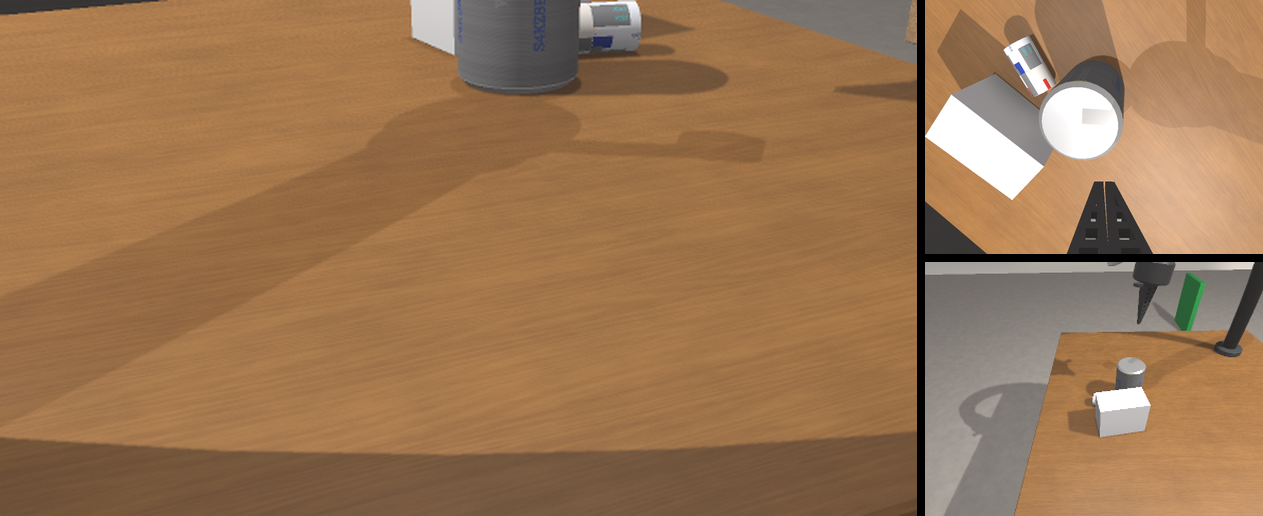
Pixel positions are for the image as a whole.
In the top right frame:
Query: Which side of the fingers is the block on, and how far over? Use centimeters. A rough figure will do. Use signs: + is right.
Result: -10
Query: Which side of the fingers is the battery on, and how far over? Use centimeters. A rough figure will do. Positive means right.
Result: -7
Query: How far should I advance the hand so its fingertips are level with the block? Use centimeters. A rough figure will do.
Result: 13
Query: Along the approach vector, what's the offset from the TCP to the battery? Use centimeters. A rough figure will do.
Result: 19
